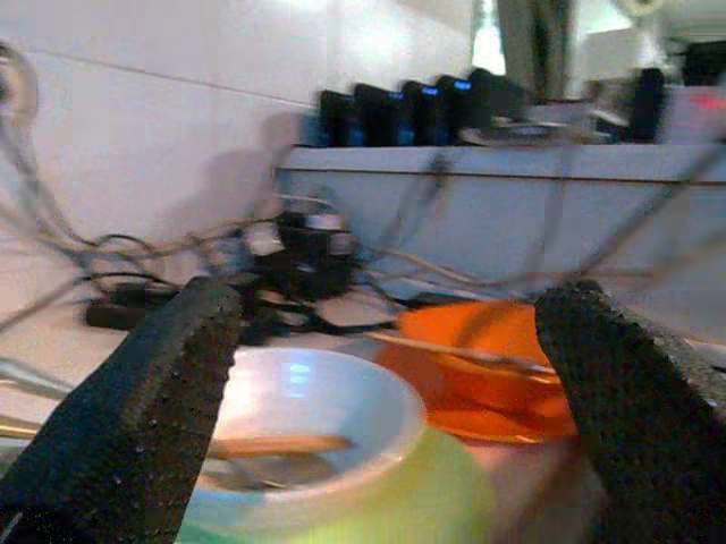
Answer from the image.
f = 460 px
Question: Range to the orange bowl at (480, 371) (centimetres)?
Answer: 34.6cm.

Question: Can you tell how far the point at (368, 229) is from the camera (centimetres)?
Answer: 71.7cm.

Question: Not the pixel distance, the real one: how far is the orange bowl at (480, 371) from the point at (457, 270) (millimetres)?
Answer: 272mm.

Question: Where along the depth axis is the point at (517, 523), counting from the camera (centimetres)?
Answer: 25.8cm.

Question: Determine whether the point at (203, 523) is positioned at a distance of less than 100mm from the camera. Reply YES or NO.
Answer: NO.

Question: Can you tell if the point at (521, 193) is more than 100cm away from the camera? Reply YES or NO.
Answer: NO.

